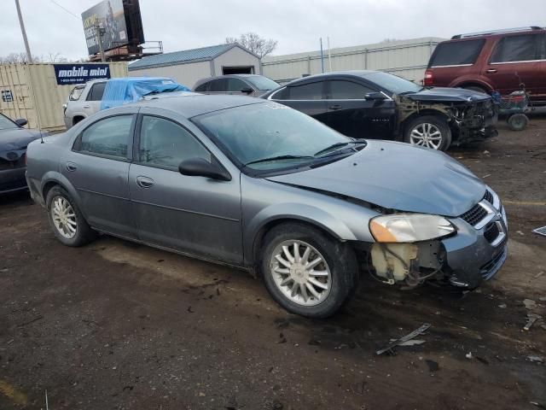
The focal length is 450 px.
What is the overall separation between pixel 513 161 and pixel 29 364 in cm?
754

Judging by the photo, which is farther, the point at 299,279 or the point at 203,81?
the point at 203,81

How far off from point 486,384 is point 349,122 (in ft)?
19.5

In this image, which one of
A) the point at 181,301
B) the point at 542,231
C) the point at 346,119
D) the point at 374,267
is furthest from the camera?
the point at 346,119

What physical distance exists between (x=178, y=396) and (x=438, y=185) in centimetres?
224

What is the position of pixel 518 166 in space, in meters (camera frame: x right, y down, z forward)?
(3.91, -0.61, 7.22)

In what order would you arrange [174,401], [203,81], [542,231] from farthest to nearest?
[203,81] > [542,231] > [174,401]

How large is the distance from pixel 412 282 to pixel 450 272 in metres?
0.25

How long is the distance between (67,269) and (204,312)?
1799 mm

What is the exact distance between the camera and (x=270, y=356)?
2910 millimetres

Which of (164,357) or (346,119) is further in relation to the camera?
(346,119)

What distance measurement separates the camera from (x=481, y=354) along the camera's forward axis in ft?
9.16

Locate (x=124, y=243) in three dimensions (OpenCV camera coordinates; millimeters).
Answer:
(-1667, 435, 5066)

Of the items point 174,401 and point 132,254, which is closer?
point 174,401

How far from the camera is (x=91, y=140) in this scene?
182 inches

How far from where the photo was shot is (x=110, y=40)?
4181 centimetres

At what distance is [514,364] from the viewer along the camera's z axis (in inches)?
106

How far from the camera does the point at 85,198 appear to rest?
180 inches

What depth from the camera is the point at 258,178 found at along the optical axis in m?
3.40

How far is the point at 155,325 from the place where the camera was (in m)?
3.38

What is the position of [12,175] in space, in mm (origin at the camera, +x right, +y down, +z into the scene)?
(-3958, -447, 6871)

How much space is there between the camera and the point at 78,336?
330 centimetres

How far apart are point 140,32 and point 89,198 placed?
131 ft
